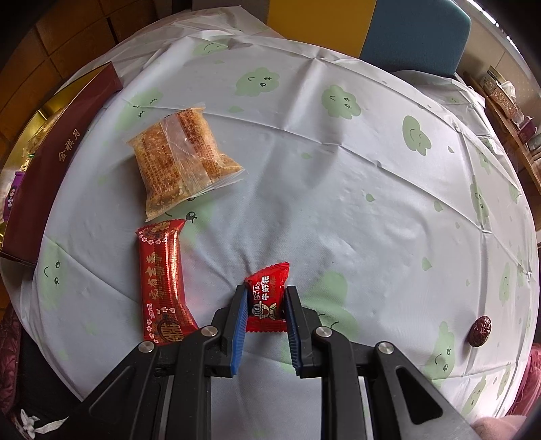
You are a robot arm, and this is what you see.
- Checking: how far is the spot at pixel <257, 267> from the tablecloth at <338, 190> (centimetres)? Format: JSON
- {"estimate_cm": 8.2}
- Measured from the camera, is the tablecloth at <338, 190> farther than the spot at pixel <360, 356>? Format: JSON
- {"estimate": true}
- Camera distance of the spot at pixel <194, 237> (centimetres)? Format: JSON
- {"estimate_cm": 13.1}
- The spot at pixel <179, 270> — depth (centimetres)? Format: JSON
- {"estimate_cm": 11.3}
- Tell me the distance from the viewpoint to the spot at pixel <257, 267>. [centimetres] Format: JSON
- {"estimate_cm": 12.8}
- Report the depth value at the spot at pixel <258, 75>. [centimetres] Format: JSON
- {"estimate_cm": 18.5}
